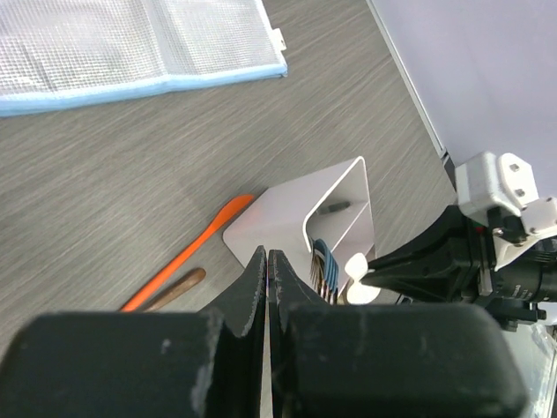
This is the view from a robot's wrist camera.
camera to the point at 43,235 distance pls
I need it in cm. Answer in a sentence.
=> That's 26cm.
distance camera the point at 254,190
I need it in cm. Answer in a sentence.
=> I'd estimate 39cm.
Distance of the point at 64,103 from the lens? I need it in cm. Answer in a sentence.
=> I'd estimate 28cm.
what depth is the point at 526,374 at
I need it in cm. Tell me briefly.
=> 73cm from the camera.
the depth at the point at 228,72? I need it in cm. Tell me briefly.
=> 38cm or so.
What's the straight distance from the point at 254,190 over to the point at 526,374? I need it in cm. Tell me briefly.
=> Around 75cm.
